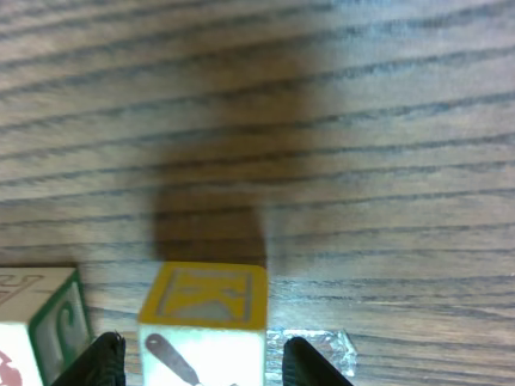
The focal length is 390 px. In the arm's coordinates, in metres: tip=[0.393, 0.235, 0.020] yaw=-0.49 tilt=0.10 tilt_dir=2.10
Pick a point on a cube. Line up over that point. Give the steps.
Cube: at (203, 310)
Going straight down, the gripper lands at: (214, 355)
Error right in the picture ≈ -0.003 m
Error up in the picture ≈ 0.011 m
Picture right, in the arm's axes = (cos(yaw), sin(yaw)) = (cos(-0.49), sin(-0.49)) = (0.882, -0.471)
Picture up, in the arm's axes = (-sin(yaw), cos(yaw)) = (0.471, 0.882)
Move = error right * picture right + error up * picture up = -0.003 * (0.882, -0.471) + 0.011 * (0.471, 0.882) = (0.003, 0.011) m
New position = tip + move = (0.393, 0.235) + (0.003, 0.011) = (0.396, 0.246) m
Length of the move = sqrt(0.003^2 + 0.011^2) = 0.011 m
Lined up before moving (within 0.02 m)? 0.011 < 0.02, so yes
